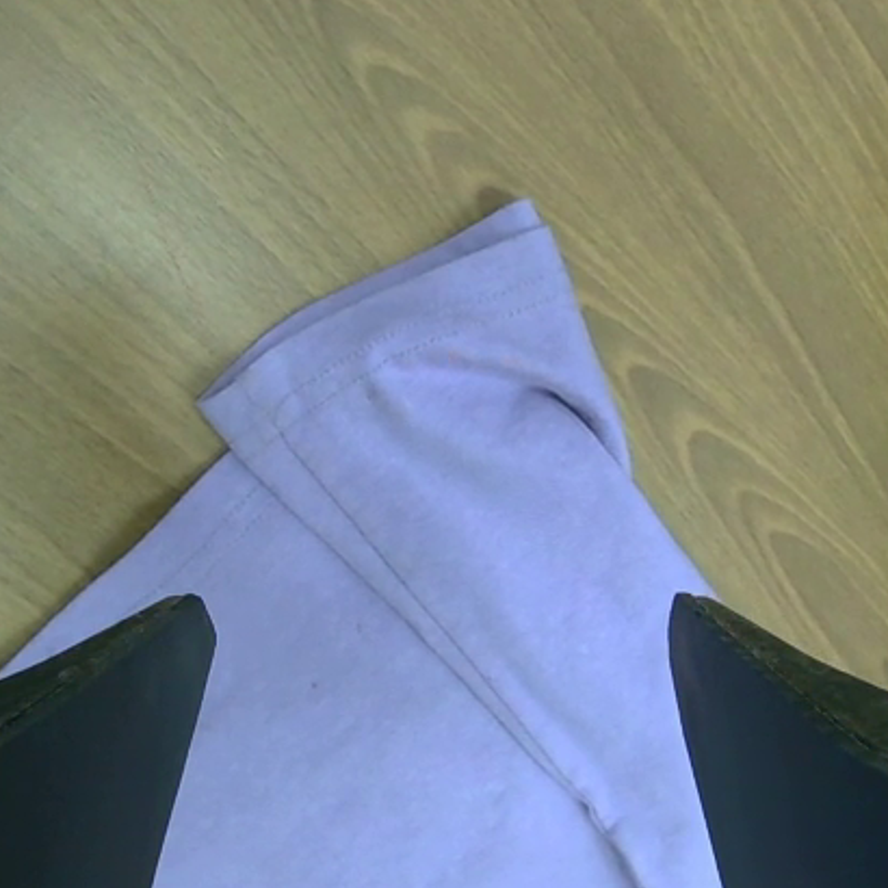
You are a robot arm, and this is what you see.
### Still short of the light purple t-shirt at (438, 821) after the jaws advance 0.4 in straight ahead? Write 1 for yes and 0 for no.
1

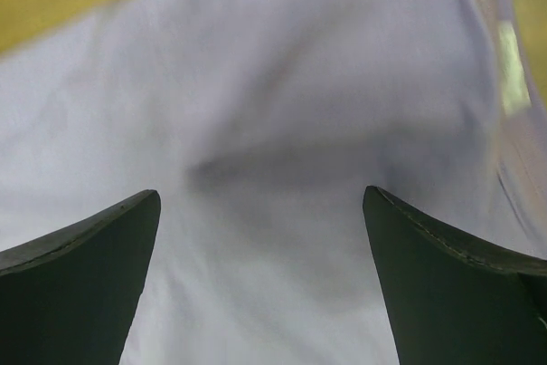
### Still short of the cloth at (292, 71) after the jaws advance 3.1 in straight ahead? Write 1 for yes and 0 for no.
0

